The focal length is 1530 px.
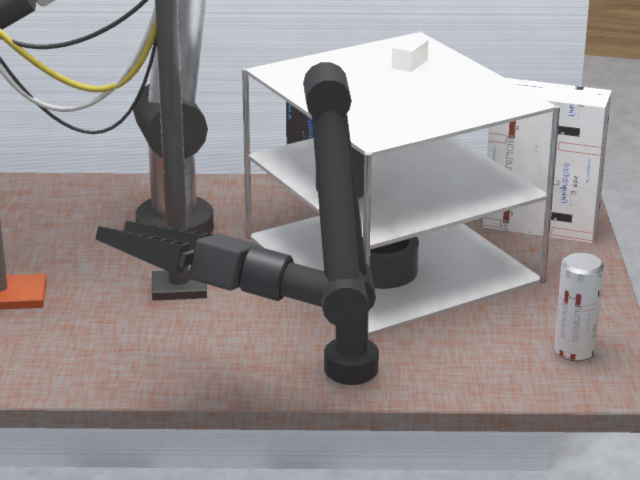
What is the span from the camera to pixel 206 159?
2726mm

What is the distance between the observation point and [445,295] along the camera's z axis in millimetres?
2102

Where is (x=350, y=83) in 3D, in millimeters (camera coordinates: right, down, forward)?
(42, -213, 2091)

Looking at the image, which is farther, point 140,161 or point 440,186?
point 140,161

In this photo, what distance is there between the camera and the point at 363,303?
5.698 feet

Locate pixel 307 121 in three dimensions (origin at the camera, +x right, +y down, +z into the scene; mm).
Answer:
(-19, -182, 2357)

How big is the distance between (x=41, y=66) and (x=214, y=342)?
419 millimetres

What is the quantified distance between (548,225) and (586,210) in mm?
148

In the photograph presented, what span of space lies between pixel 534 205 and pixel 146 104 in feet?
1.91

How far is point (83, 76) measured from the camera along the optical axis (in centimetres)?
265.3

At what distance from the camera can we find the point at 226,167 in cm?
273.3

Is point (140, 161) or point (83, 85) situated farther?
point (140, 161)

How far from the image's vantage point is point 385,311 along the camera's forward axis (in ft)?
6.77

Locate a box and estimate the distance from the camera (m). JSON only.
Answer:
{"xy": [572, 165], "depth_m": 2.201}

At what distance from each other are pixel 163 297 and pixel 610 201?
7.329 ft

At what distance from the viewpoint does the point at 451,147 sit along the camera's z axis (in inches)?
87.36

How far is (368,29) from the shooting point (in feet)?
8.56

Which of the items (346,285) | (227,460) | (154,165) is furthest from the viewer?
(227,460)
